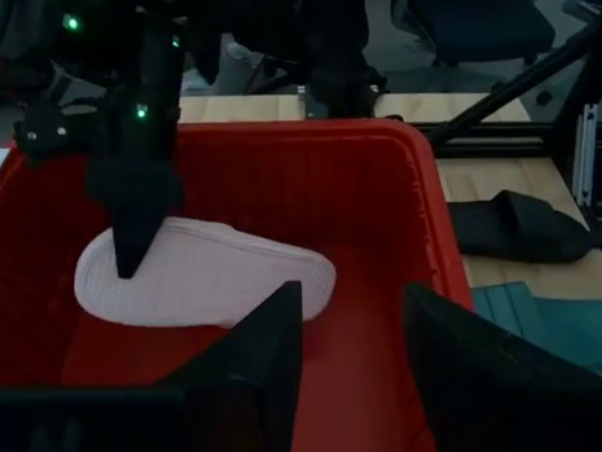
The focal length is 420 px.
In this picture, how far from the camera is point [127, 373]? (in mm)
About 487 millimeters

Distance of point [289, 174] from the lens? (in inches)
About 19.4 inches

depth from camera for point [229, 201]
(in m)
About 0.517 meters

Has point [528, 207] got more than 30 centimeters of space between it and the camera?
Yes

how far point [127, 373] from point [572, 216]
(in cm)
About 63.1 centimeters

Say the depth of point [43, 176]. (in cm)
About 47.0 centimeters

